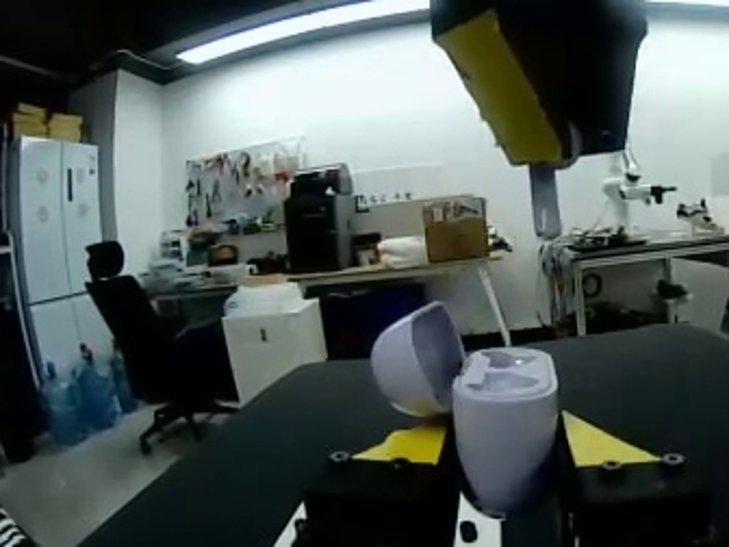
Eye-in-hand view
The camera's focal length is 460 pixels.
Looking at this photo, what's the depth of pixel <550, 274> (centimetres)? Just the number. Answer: 275
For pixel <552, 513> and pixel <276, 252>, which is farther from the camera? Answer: pixel <276, 252>
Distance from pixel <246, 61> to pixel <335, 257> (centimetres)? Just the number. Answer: 201
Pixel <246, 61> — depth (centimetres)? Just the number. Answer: 355
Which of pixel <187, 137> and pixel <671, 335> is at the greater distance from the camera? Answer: pixel <187, 137>
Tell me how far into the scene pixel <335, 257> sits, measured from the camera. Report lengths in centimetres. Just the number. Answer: 285
